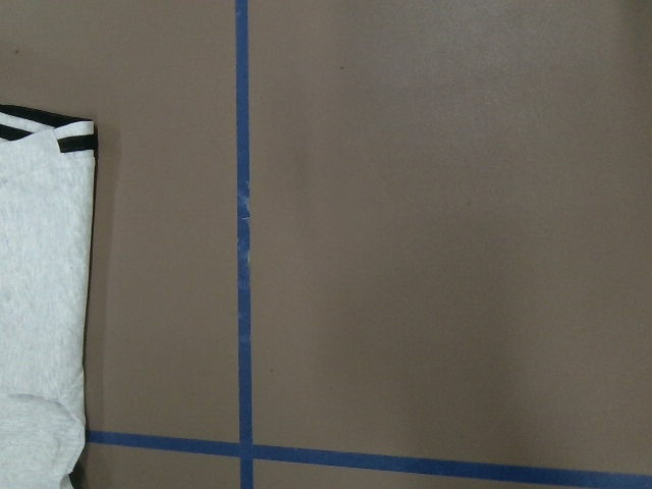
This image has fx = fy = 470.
(1) Depth reading at the point at 370,255 in centimetres?
Solution: 31.7
(2) Depth reading at the point at 364,22 in centimetres?
Solution: 32.5
(3) Depth reading at the point at 528,161 in centimetres?
Solution: 29.2
